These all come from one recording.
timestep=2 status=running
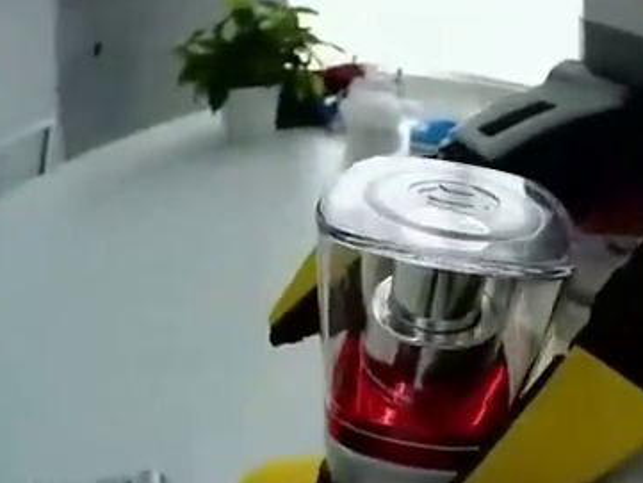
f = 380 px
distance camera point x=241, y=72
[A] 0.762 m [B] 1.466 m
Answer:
A
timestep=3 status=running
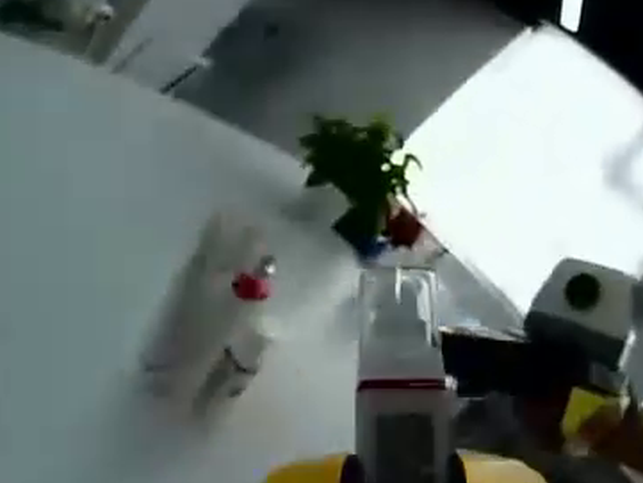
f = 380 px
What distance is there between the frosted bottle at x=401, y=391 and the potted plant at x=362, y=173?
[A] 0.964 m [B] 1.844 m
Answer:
A
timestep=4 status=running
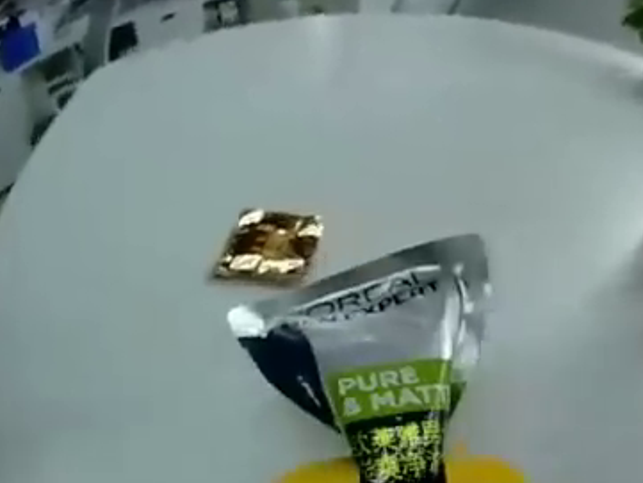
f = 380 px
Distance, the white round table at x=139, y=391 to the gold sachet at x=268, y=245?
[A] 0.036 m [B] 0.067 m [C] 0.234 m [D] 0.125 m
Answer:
D
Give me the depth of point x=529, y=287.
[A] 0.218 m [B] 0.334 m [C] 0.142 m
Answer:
A
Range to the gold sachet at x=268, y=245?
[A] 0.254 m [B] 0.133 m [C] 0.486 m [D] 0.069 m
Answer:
A
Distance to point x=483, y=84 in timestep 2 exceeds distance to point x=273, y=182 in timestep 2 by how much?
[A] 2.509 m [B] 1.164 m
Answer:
B
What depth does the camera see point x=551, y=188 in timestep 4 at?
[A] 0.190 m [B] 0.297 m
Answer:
B
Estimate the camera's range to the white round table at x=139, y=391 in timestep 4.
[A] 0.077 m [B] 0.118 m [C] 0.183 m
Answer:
C
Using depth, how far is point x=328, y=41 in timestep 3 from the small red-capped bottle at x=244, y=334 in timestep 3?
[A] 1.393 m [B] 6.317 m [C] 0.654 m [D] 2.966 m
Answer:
D
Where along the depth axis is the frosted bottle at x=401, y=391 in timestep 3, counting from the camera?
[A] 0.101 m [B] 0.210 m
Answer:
A
